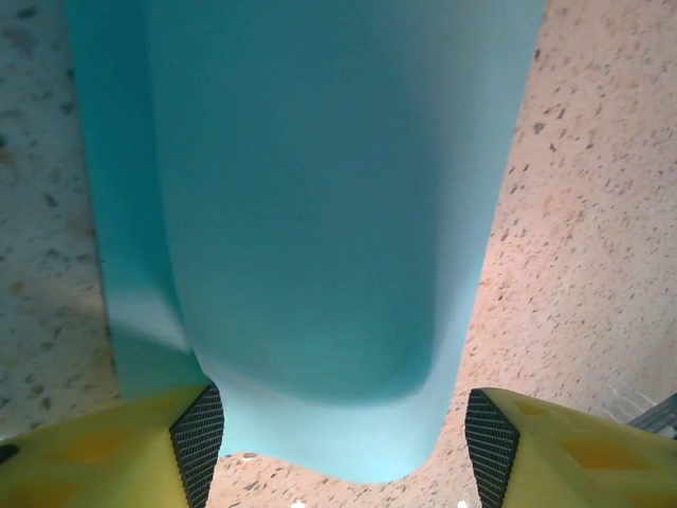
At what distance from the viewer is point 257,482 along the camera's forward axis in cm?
12.3

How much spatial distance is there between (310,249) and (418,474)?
0.451 feet

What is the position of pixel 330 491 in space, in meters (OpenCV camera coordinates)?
(-0.003, 0.086, 0.147)

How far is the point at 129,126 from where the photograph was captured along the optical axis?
6.5cm

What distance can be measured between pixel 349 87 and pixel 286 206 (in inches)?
1.07

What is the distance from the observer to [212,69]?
6.8 cm

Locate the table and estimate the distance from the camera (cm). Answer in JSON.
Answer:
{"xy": [592, 212], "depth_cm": 15.8}

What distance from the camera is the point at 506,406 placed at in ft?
0.254

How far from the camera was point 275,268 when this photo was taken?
91mm

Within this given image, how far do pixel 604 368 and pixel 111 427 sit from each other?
0.933 ft

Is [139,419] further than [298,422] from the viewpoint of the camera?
No

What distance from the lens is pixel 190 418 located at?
7.7 cm

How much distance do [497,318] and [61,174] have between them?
143 millimetres

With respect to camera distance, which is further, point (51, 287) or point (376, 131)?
point (376, 131)

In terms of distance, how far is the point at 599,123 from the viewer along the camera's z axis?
134 mm

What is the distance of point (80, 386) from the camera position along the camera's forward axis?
80mm

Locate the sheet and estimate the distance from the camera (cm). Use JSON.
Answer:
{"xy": [317, 212], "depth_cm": 9.1}

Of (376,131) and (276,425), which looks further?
(276,425)

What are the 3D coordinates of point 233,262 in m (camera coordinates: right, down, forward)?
(-0.022, 0.002, 0.086)
